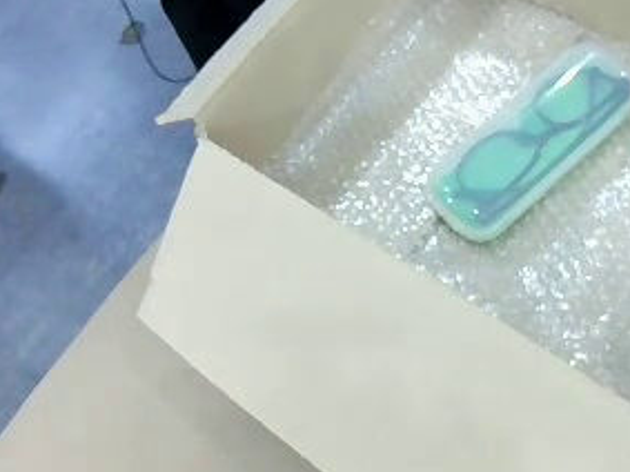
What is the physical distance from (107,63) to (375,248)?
1744 mm

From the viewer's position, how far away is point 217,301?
488 mm

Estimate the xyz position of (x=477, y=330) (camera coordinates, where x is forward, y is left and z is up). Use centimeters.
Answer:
(39.5, -8.1, -4.7)

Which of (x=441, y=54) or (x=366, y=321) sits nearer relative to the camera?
(x=366, y=321)

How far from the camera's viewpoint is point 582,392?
0.364 meters

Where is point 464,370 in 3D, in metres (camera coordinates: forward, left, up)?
(0.398, -0.075, -0.068)

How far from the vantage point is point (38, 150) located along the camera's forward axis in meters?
1.955

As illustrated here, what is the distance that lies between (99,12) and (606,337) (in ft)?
6.436

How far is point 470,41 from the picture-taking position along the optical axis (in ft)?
1.936

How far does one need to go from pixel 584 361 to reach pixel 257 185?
8.69 inches

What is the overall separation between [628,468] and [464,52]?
0.347 m

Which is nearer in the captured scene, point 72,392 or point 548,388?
point 548,388

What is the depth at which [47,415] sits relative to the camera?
1.849 feet

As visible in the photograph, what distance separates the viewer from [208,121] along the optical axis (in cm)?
54.0

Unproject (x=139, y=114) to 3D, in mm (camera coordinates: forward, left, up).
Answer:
(1899, 424, 292)

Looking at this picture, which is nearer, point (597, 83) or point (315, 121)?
point (597, 83)

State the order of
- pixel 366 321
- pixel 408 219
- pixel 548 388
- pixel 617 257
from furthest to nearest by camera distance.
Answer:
pixel 408 219 → pixel 617 257 → pixel 366 321 → pixel 548 388

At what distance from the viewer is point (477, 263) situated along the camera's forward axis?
0.509 meters

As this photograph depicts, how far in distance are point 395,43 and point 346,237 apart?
8.88 inches

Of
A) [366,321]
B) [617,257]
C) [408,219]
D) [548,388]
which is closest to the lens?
[548,388]

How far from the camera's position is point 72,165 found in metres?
1.891

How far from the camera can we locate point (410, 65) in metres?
0.596

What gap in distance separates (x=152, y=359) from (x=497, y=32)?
1.143 feet
